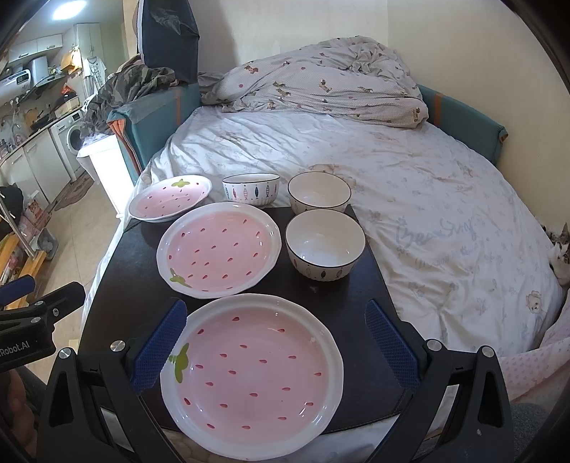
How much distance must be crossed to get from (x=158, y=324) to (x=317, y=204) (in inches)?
13.99

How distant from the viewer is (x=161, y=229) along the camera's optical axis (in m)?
0.392

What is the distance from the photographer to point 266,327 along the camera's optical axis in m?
0.252

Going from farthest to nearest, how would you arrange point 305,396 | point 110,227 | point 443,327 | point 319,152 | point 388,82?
point 110,227 → point 388,82 → point 319,152 → point 443,327 → point 305,396

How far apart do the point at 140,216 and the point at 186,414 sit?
0.382m

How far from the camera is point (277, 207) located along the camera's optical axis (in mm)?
443

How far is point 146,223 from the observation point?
1.333 ft

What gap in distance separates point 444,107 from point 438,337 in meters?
1.261

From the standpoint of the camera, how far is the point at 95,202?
1.305 m

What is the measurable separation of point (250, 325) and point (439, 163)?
761mm

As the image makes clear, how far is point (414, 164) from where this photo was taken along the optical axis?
579mm

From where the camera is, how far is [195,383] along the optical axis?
0.193 m

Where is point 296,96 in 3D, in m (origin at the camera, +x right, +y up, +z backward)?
(0.064, 0.673, -0.958)

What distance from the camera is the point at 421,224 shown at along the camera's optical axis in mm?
382

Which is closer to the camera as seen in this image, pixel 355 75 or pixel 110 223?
pixel 355 75

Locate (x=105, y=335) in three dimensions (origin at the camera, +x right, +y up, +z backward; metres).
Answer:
(-0.273, -0.158, -0.225)

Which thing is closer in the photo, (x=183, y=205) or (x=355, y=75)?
(x=183, y=205)

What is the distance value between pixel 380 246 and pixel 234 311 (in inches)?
10.30

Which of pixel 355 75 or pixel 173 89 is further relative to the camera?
pixel 355 75

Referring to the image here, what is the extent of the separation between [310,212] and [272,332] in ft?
0.602

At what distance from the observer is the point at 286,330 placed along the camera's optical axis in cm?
24.8

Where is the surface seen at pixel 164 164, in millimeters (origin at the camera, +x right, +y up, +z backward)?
(-361, 206, -573)

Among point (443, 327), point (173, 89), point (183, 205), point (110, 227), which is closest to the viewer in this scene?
point (443, 327)
